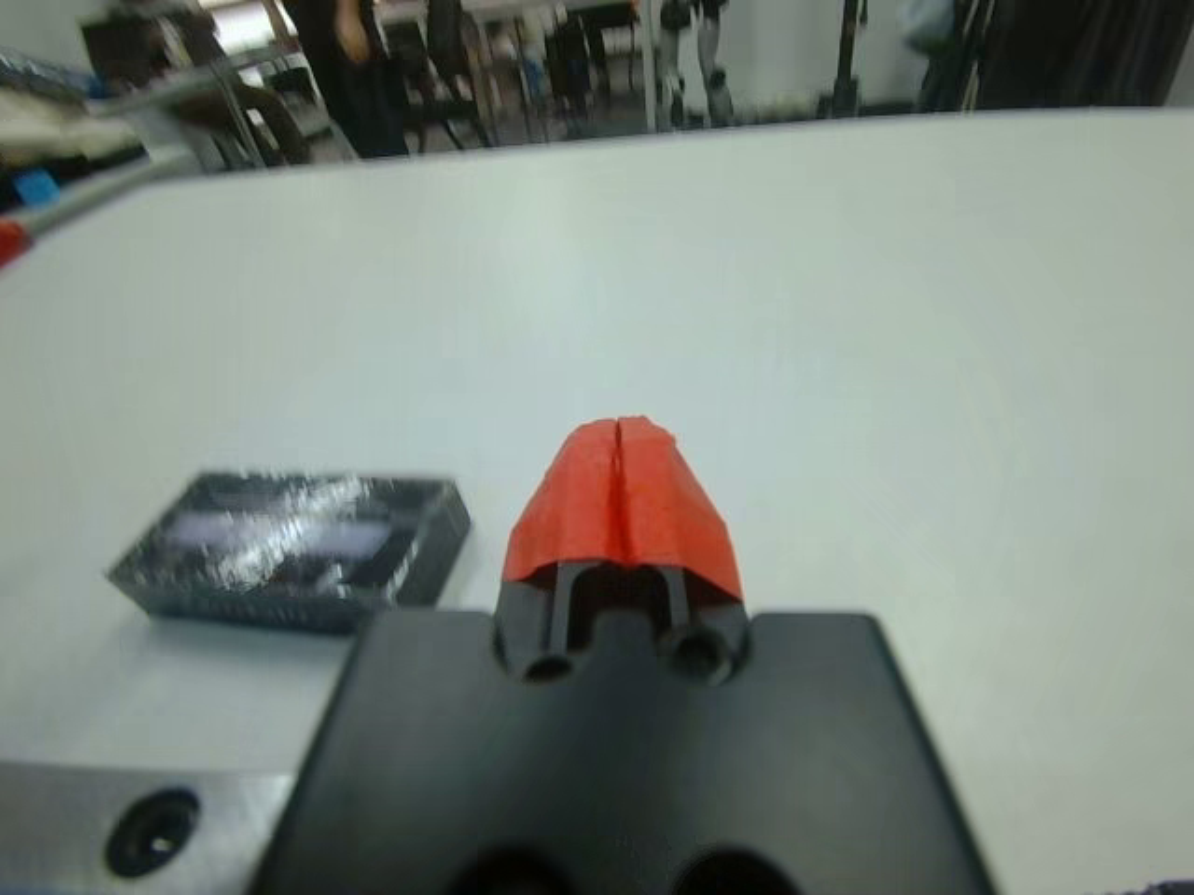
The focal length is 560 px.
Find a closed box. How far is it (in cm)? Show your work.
Pixel: (290, 541)
Edges: (130, 549), (456, 557)
Size in pixels = √((456 - 130)² + (557 - 549)²) = 326 px
Real size ≈ 11.3 cm
Distance from the camera = focal length · real size / size in pixels = 560 · 11.3 / 326 = 19.4 cm
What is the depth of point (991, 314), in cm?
26.7
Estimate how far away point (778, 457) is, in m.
0.214
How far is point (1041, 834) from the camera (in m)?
0.120
